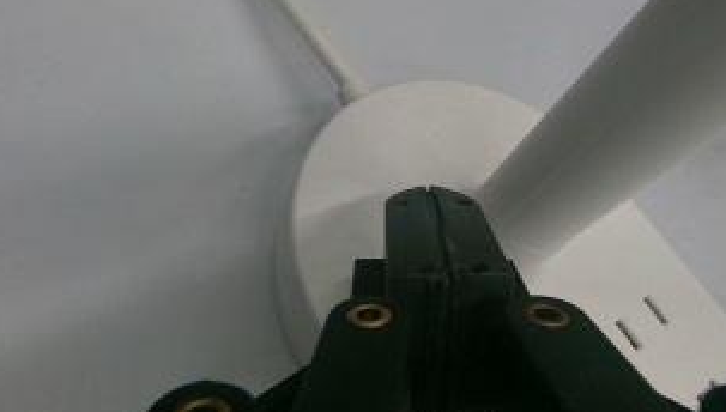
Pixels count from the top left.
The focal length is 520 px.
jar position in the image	not in frame
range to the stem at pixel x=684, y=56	6.7 cm
